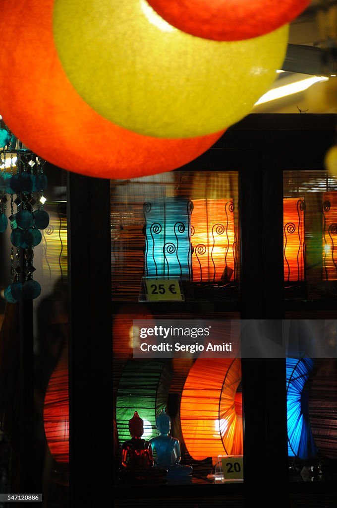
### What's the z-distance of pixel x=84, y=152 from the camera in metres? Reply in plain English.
The z-distance from the camera to pixel x=84, y=152 is 1.38 metres.

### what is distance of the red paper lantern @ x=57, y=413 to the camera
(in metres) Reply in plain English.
Judging by eye, the red paper lantern @ x=57, y=413 is 2.44 metres from the camera.

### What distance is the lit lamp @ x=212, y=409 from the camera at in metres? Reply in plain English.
The estimated depth of the lit lamp @ x=212, y=409 from the camera is 2.50 metres.

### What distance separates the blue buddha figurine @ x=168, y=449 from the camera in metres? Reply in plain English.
The blue buddha figurine @ x=168, y=449 appears at a camera distance of 2.45 metres.

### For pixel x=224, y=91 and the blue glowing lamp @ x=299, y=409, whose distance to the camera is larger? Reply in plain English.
From the camera's viewpoint, the farther of pixel x=224, y=91 and the blue glowing lamp @ x=299, y=409 is the blue glowing lamp @ x=299, y=409.

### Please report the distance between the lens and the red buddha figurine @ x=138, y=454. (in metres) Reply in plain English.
The z-distance from the camera to the red buddha figurine @ x=138, y=454 is 2.43 metres.

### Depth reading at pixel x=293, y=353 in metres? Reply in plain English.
From where the picture was taken, pixel x=293, y=353 is about 2.52 metres away.

